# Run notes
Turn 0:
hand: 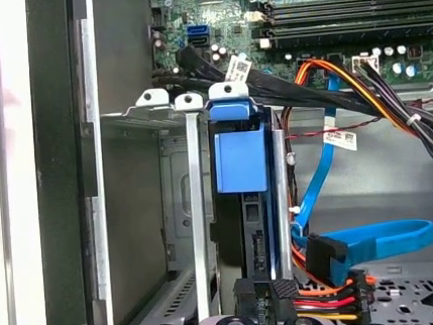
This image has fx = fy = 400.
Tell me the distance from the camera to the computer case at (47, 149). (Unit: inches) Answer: 6.7 inches
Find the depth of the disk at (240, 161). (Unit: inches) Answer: 6.8 inches
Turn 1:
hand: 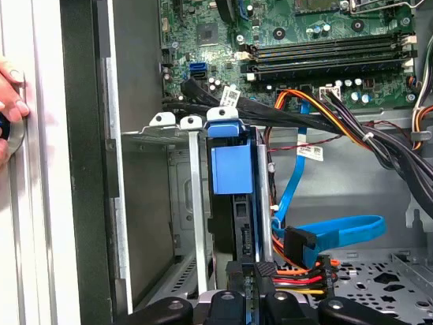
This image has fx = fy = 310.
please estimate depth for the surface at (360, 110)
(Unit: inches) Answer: 11.6 inches
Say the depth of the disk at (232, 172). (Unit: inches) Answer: 6.8 inches
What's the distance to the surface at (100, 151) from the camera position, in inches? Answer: 6.6 inches
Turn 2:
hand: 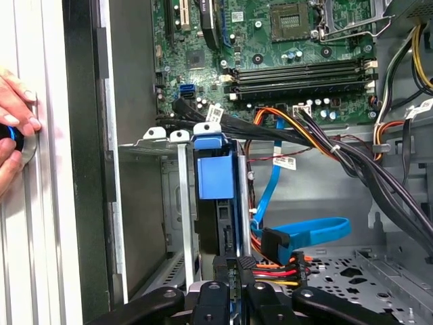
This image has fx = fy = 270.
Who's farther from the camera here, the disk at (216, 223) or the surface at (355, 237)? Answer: the surface at (355, 237)
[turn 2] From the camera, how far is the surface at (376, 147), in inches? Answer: 10.6 inches
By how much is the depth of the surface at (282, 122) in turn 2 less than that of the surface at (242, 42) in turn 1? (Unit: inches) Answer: 1.7 inches
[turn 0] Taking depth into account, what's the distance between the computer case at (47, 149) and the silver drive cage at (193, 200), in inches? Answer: 2.6 inches
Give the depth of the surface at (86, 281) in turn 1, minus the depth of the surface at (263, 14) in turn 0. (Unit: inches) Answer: -4.9 inches
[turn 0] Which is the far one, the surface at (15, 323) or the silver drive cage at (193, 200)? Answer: the surface at (15, 323)
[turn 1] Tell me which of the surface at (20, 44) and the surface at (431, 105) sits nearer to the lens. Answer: the surface at (431, 105)
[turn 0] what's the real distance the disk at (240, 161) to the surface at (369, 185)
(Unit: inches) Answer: 7.2 inches
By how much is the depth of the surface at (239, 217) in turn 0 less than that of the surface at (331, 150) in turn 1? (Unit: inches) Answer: 5.4 inches
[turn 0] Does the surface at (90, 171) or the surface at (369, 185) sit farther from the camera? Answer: the surface at (369, 185)
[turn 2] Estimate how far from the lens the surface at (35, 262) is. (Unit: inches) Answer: 14.1 inches
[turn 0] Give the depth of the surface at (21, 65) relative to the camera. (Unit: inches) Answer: 14.4 inches
